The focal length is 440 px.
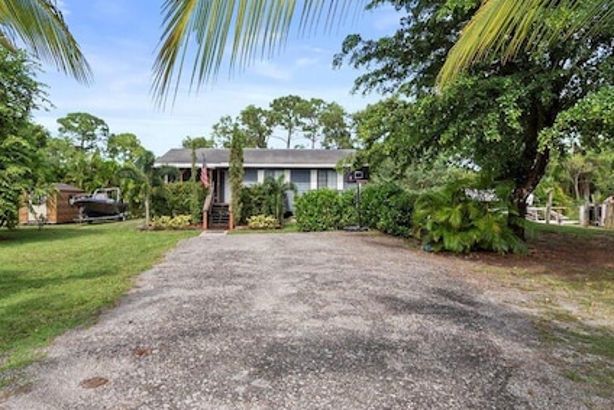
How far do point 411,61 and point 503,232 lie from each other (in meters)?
4.09

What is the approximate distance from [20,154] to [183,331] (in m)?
10.9

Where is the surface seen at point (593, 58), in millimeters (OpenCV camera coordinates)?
(4918, -2544, 8238)

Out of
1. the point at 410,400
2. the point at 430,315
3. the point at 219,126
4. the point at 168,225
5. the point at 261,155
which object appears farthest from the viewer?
the point at 219,126

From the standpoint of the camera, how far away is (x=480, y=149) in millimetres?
9600

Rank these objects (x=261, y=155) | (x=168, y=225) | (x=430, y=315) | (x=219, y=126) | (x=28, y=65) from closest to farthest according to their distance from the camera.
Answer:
(x=430, y=315), (x=28, y=65), (x=168, y=225), (x=261, y=155), (x=219, y=126)

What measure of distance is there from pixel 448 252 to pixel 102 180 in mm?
22967

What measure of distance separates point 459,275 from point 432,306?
2.40 m

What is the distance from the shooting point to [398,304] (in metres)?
5.05

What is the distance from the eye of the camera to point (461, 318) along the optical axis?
4693mm

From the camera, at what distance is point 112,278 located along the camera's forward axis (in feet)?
20.8

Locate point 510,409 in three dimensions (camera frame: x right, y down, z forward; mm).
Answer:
(1176, 1199, 2722)

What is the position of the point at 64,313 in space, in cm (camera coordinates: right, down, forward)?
(-260, 116, 445)

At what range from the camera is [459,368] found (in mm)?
3293

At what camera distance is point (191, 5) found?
44.9 inches

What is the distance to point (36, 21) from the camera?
2488 mm

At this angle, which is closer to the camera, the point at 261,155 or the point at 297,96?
the point at 261,155

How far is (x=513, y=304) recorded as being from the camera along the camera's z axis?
5.54 metres

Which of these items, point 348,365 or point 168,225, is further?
point 168,225

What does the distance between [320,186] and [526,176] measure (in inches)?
507

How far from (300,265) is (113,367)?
4537 millimetres

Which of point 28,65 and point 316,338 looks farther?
point 28,65

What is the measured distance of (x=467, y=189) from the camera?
34.4ft
